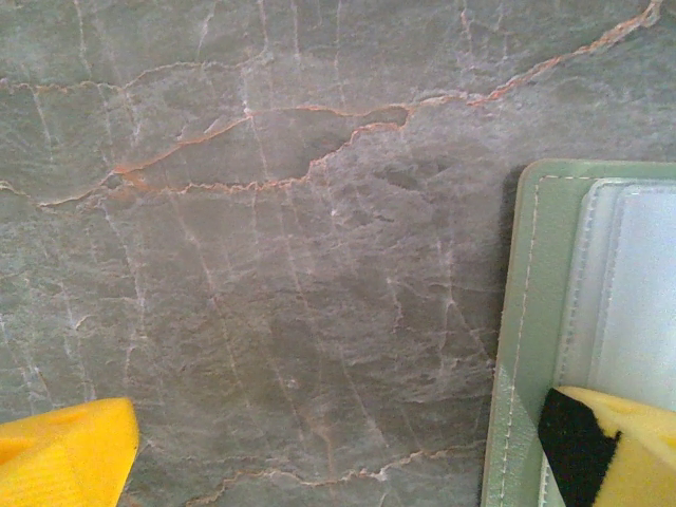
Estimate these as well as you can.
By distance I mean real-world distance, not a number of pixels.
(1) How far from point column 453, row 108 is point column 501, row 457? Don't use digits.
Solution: eight centimetres
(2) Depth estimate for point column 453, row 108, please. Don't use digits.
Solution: nine centimetres
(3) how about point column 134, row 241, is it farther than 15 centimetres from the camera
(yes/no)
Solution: no
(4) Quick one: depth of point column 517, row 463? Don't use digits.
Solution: ten centimetres
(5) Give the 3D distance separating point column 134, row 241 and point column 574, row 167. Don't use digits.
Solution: eleven centimetres
